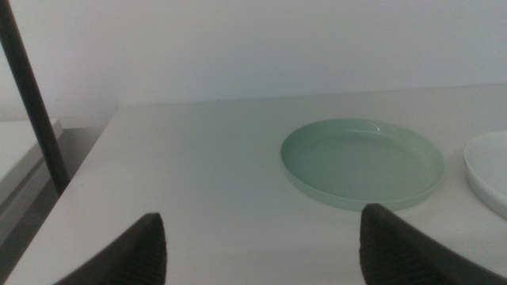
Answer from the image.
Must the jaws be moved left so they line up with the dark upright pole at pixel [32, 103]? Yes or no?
yes
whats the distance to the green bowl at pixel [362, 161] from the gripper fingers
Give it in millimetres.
341 millimetres
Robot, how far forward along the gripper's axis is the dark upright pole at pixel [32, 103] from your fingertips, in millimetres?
265 millimetres
